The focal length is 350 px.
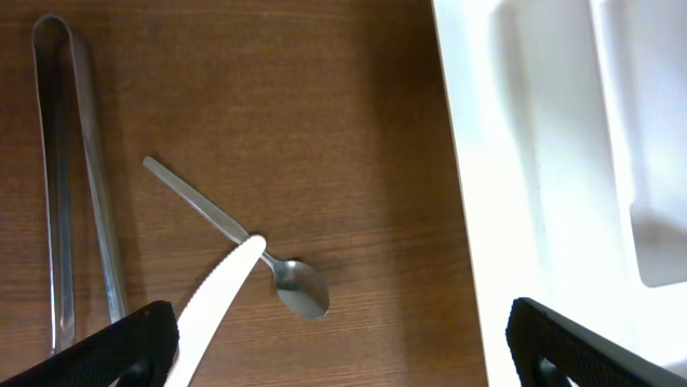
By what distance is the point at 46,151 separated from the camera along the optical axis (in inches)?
7.98

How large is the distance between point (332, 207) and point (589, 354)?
0.548 ft

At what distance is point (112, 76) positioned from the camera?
0.684ft

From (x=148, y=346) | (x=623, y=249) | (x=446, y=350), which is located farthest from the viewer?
(x=446, y=350)

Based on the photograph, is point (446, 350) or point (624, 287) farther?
point (446, 350)

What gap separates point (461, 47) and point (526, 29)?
3.08 inches

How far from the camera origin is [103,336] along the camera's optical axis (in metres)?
0.072

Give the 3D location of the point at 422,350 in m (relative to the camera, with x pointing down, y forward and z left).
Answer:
(0.102, 0.225, -0.051)

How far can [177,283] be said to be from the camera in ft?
0.686

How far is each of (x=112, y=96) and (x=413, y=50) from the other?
0.189 metres

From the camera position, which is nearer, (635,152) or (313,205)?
(313,205)

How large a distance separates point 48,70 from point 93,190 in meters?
0.075

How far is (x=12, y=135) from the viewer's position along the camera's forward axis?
201 millimetres

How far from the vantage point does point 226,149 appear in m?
0.215

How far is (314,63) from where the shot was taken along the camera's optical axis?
0.732 feet

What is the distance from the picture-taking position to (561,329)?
0.073 meters

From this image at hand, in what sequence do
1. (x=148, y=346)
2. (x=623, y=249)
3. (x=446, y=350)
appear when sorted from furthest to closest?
(x=446, y=350), (x=623, y=249), (x=148, y=346)

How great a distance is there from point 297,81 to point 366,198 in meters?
0.086

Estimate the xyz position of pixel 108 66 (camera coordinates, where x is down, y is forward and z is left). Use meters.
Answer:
(-0.076, 0.209, 0.140)

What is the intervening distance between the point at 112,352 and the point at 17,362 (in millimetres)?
197

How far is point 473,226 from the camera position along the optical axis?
0.592 feet

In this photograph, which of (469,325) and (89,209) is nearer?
(89,209)

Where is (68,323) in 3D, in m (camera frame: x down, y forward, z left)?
(0.075, 0.201, 0.159)
